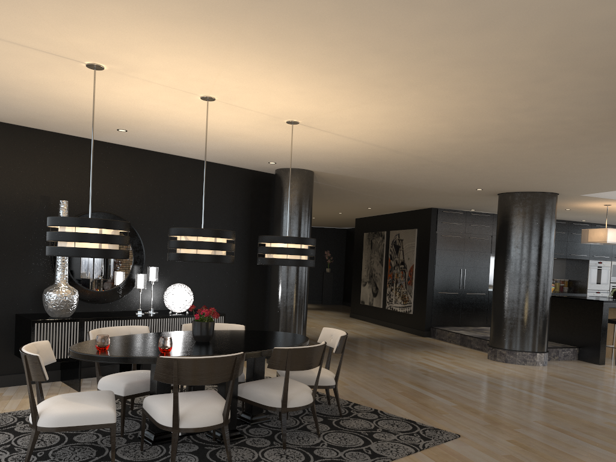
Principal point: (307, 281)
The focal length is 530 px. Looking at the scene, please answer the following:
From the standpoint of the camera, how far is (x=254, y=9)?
2723mm

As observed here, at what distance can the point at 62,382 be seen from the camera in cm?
586

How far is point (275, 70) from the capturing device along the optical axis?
3.58m

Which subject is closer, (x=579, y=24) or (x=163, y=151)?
(x=579, y=24)

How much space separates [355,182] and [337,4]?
5.68 meters

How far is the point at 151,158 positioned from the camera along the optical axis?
21.4ft

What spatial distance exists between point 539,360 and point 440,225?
150 inches

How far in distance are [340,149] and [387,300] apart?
7.20 m

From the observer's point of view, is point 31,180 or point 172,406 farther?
point 31,180

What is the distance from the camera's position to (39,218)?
5702mm

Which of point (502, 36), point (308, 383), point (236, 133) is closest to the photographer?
point (502, 36)

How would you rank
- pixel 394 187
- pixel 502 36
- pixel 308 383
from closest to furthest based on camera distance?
pixel 502 36 → pixel 308 383 → pixel 394 187

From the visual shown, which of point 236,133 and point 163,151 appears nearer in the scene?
point 236,133

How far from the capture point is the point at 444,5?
2.58 meters

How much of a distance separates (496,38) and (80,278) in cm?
493

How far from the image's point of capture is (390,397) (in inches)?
233

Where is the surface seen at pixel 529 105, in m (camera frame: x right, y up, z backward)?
(1.69, 1.35, -4.06)

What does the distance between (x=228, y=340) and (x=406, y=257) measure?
8088 mm

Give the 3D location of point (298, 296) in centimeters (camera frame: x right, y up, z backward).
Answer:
(-13, -20, -736)

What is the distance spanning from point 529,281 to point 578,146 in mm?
3469

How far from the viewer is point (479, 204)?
10.3m

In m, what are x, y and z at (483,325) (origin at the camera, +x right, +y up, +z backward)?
(3.89, -0.97, -11.73)

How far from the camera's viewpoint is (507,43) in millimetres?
2977
